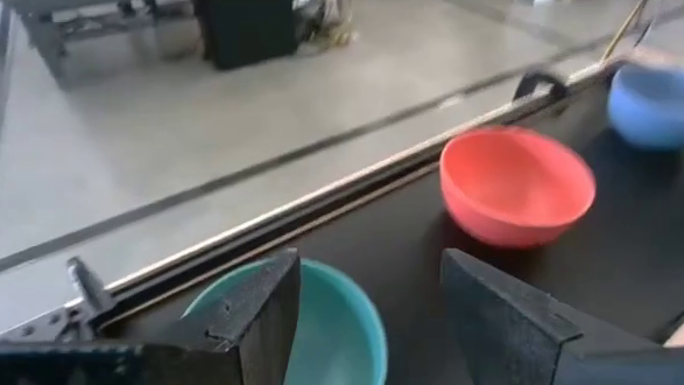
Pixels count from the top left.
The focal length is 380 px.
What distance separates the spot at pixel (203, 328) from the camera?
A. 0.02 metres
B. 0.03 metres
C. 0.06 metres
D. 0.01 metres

C. 0.06 metres

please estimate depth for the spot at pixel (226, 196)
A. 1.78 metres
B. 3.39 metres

A. 1.78 metres

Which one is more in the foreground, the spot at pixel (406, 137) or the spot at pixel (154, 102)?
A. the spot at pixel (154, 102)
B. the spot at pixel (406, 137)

B. the spot at pixel (406, 137)

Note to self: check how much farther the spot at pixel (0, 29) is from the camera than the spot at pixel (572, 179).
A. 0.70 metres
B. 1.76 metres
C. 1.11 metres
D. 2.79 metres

D. 2.79 metres

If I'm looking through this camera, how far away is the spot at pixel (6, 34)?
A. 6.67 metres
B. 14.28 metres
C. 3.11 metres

C. 3.11 metres

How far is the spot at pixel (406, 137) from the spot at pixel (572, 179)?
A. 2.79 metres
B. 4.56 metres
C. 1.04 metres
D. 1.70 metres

D. 1.70 metres

